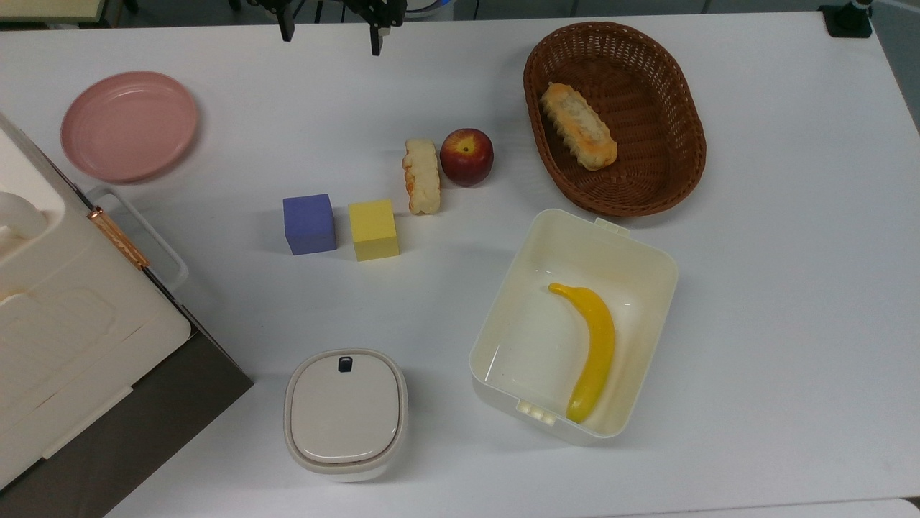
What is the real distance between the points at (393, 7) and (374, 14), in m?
0.024
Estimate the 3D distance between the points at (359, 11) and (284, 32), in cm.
9.7
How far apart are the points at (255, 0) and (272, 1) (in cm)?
1.7
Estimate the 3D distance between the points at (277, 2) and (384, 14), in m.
0.103
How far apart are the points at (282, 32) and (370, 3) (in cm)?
9.9
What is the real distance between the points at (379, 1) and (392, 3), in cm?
3.3
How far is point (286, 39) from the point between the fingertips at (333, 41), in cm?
4.7
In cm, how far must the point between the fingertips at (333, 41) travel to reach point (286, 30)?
4.7
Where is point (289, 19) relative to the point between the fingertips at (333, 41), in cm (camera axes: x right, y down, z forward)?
-4.1, -1.7, -1.6
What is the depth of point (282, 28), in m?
0.643
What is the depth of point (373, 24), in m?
0.617
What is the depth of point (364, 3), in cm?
60.0
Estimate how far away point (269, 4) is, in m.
0.617
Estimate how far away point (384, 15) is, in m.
0.613
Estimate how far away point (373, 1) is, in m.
0.618
